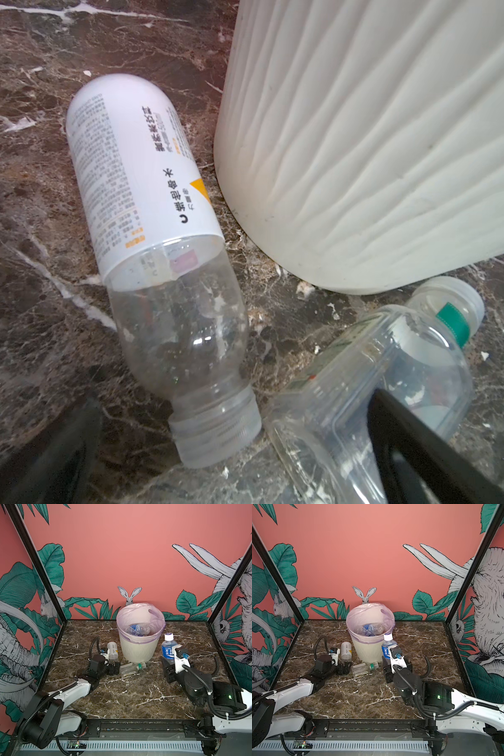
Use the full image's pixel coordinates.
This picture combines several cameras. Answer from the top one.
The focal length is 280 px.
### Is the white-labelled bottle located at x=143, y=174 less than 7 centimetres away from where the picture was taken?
no

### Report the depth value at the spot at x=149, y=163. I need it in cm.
13.2 centimetres.

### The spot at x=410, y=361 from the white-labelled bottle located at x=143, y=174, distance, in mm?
About 161 millimetres apart.

